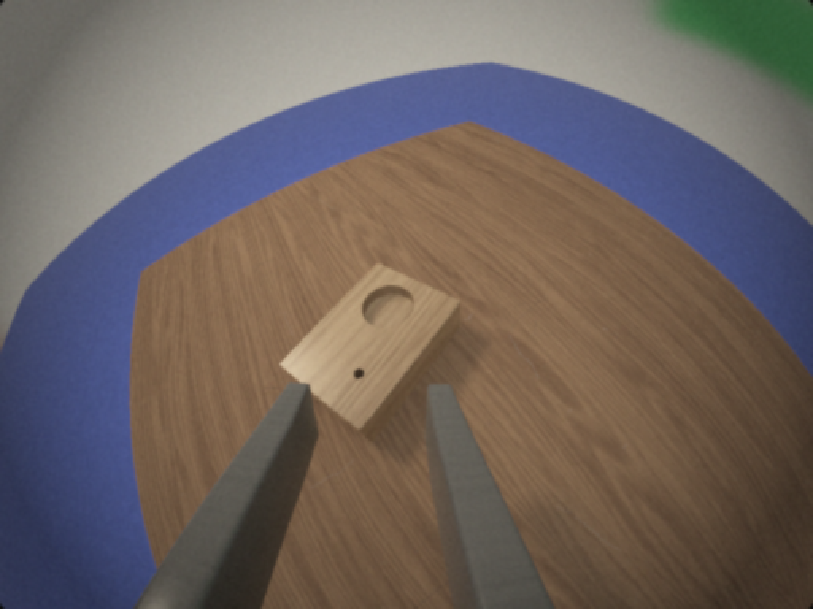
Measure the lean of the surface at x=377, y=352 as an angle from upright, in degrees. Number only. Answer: 90
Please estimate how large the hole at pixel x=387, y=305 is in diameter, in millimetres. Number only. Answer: 30
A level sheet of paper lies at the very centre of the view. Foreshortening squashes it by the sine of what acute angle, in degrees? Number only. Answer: 52
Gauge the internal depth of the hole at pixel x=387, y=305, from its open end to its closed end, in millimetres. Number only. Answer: 8
